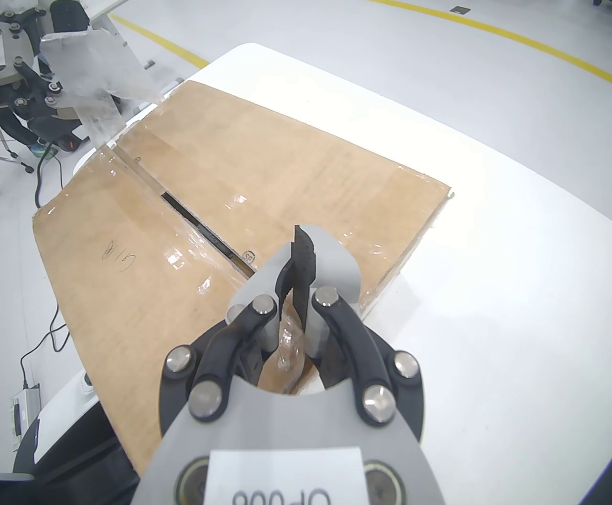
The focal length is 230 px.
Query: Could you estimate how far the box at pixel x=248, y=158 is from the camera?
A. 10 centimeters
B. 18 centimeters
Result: B
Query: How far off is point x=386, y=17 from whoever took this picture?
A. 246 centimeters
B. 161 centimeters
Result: B
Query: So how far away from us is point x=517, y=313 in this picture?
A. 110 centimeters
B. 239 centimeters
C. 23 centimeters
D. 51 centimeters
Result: C
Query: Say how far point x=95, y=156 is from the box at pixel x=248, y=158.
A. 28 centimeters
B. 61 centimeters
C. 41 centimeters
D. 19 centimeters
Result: D
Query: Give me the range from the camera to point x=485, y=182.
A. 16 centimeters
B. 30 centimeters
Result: B
